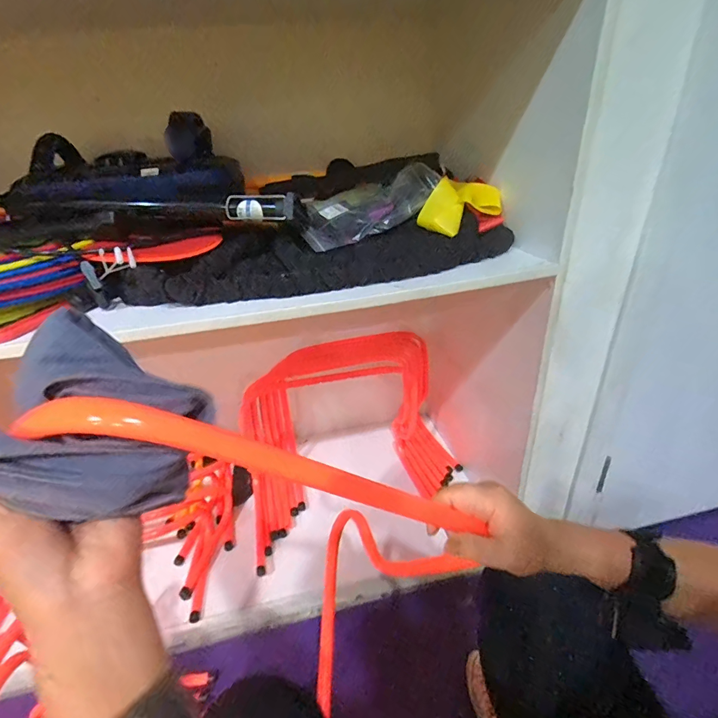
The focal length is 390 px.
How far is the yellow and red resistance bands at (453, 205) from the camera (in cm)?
75.2
